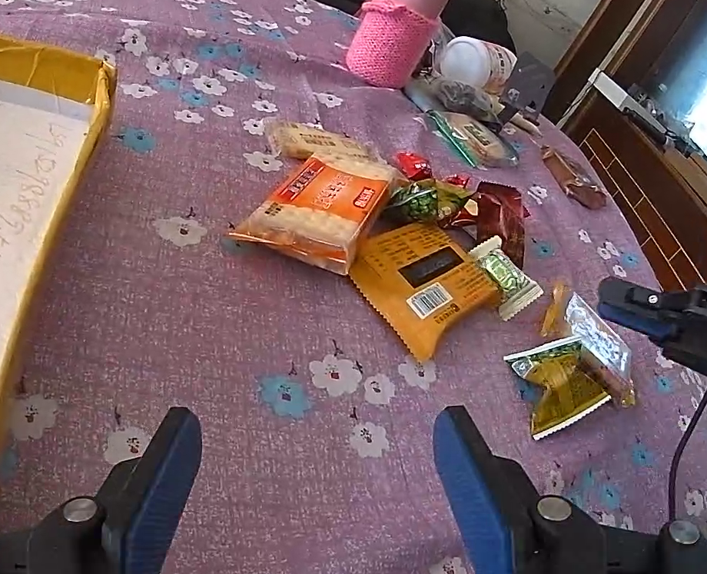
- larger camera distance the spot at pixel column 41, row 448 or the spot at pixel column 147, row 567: the spot at pixel column 41, row 448
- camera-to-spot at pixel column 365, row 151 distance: 14.5 in
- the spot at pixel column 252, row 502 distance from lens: 6.4 in
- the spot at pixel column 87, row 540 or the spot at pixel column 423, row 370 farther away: the spot at pixel column 423, row 370
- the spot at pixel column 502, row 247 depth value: 13.3 in
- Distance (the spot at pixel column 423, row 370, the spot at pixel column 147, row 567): 7.8 in
